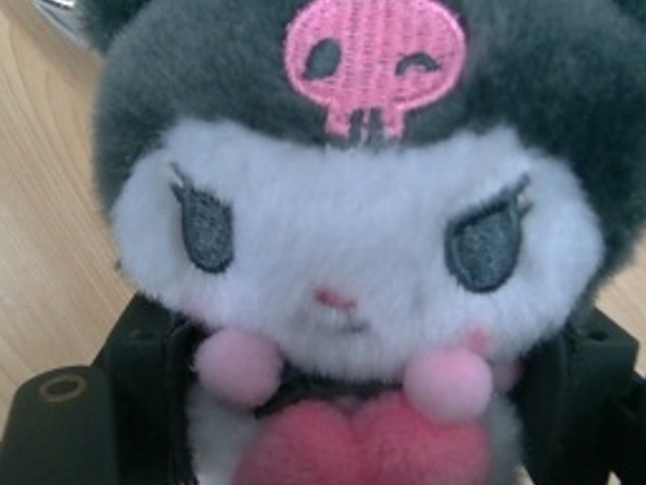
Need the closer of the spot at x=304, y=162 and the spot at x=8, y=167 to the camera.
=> The spot at x=304, y=162
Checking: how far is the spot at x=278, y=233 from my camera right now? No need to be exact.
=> 7 cm
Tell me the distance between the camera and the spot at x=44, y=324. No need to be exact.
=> 27 cm
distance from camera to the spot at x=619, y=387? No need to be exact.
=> 7 cm
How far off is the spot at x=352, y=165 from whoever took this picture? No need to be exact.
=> 6 cm
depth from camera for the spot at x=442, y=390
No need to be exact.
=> 7 cm
